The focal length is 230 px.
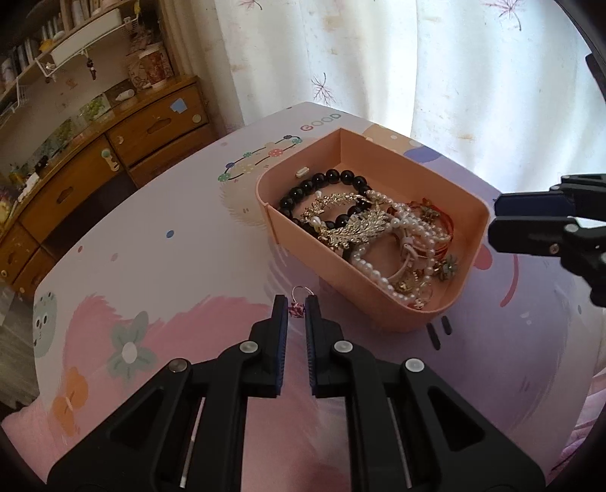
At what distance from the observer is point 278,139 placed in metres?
0.331

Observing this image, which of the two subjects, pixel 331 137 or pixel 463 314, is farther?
pixel 331 137

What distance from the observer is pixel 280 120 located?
0.376 m

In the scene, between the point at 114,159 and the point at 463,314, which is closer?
the point at 463,314

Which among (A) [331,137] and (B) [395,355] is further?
(A) [331,137]

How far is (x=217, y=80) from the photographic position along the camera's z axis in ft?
1.632

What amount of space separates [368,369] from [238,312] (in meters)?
0.131

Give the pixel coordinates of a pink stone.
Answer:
(297, 307)

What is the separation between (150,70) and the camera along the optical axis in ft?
1.950

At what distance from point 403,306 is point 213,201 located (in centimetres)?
23.0

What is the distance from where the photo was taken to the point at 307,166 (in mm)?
233

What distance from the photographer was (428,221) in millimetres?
194

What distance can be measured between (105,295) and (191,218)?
144mm

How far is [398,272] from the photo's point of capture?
153 mm

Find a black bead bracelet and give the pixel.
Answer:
[326, 181]

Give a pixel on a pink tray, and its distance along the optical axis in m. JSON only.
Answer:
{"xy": [382, 305], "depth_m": 0.132}

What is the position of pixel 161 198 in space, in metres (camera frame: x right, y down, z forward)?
(-0.189, -0.055, 0.283)

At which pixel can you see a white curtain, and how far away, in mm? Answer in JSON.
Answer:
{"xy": [378, 64], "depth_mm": 258}

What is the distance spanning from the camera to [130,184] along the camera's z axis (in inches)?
26.09

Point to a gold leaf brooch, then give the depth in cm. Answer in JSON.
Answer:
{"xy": [355, 227], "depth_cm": 17.1}

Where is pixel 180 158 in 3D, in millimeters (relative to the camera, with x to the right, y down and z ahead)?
(-424, -285, 734)

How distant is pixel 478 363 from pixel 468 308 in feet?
0.160
